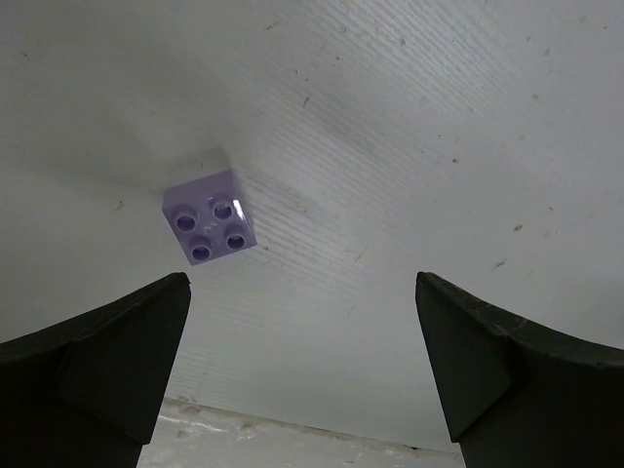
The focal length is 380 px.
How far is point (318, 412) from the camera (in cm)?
28.3
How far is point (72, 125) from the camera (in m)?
0.148
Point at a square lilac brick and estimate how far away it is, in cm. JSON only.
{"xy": [205, 212], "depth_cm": 15.8}
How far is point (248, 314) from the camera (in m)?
0.218
